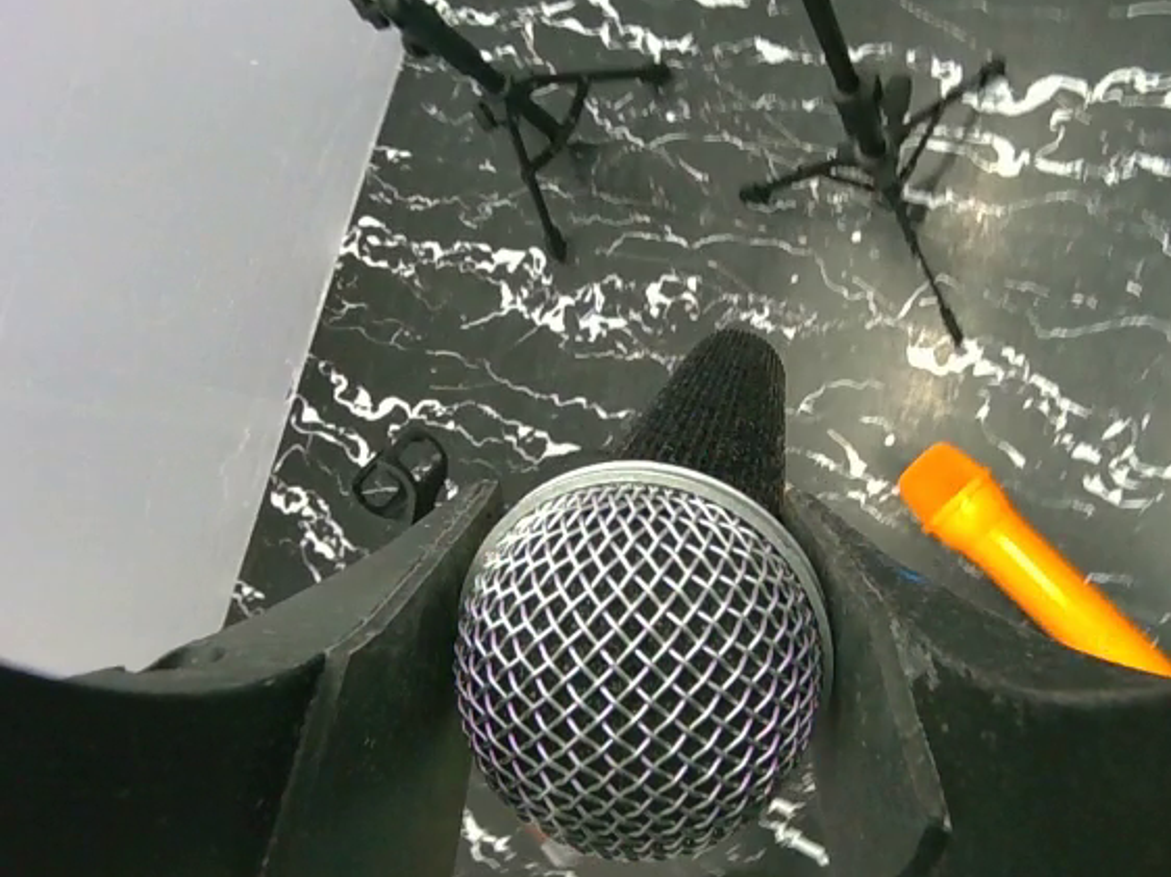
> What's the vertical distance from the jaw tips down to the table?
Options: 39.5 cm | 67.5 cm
39.5 cm
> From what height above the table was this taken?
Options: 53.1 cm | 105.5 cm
53.1 cm
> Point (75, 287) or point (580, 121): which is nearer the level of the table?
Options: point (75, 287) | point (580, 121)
point (580, 121)
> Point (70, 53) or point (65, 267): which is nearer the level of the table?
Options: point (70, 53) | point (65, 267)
point (65, 267)
